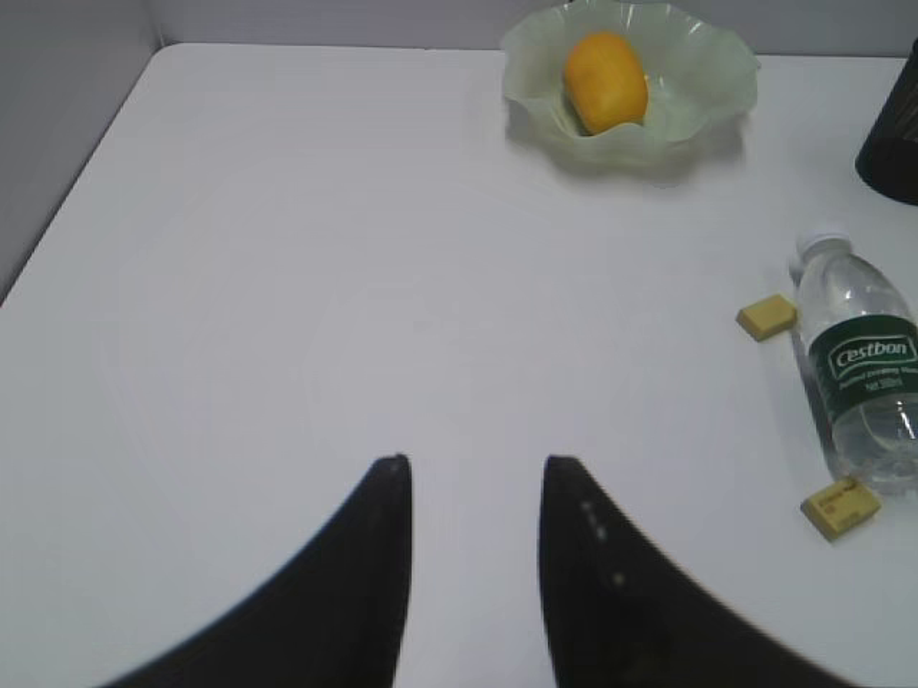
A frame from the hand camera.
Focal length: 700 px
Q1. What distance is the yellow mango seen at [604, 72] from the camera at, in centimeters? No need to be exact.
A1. The camera is 56 cm from the yellow mango seen at [604, 72].

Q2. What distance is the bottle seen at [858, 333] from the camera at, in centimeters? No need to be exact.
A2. The camera is 39 cm from the bottle seen at [858, 333].

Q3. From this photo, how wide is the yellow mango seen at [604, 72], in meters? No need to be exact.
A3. About 0.06 m.

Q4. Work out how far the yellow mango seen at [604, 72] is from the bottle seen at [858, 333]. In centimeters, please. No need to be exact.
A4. ~29 cm

